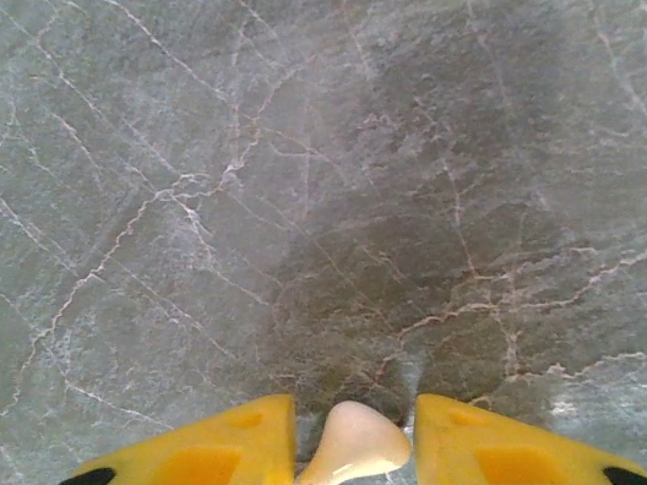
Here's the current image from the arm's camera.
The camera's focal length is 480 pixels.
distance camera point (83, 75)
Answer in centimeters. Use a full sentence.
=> The distance between the lens and point (83, 75) is 8.9 cm.
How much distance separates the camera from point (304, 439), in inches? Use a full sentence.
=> Point (304, 439) lies at roughly 4.0 in from the camera.
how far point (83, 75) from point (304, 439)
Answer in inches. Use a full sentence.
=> Point (304, 439) lies at a distance from point (83, 75) of about 3.2 in.
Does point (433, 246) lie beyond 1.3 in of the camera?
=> Yes.
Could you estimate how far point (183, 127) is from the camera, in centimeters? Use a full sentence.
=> Point (183, 127) sits 8.7 cm from the camera.
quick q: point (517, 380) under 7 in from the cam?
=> Yes.
